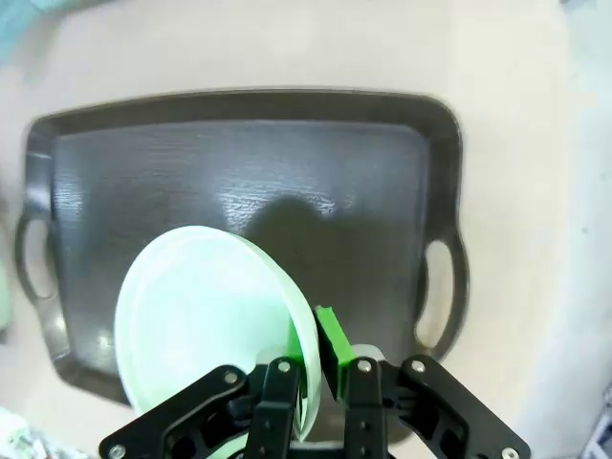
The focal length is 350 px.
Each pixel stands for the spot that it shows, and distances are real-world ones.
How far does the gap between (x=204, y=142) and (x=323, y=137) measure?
0.304 ft

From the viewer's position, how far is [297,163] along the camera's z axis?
252 mm

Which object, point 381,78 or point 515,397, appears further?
point 515,397

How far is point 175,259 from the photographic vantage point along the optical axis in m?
0.17

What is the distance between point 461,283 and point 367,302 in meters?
0.08

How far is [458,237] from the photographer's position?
225 millimetres

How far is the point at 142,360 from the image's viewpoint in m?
0.17

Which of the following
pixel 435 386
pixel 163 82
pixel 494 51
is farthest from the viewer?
pixel 163 82

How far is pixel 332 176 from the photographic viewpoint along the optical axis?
0.824 feet

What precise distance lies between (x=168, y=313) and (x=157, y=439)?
10.1 centimetres

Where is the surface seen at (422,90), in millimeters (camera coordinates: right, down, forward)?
(82, -108, 232)

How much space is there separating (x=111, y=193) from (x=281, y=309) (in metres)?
0.21

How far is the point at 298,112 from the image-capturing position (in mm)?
238

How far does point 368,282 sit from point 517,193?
14.1cm

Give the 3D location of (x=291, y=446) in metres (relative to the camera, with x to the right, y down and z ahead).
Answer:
(-0.005, 0.053, 0.076)

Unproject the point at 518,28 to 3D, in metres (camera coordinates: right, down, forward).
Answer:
(0.170, -0.170, 0.211)

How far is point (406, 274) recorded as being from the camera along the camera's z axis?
260 mm

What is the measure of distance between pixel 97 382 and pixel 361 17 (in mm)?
427

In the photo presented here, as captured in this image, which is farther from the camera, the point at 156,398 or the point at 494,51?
the point at 494,51

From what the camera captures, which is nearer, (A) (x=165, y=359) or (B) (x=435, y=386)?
(B) (x=435, y=386)

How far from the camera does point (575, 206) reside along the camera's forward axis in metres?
0.24

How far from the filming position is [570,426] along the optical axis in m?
0.28

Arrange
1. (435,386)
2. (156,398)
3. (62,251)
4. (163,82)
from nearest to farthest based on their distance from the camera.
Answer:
(435,386), (156,398), (163,82), (62,251)
